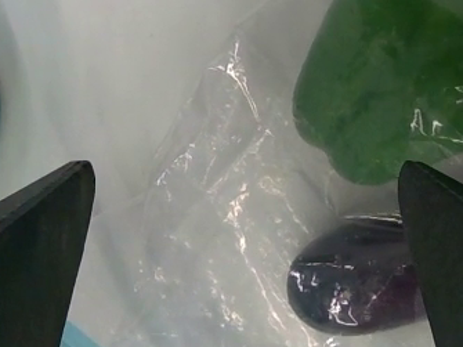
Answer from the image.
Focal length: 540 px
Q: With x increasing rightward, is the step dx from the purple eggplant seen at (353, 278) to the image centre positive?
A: no
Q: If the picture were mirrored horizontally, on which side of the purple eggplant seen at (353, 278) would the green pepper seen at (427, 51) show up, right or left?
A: left
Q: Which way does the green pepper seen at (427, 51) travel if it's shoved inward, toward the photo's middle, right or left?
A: left
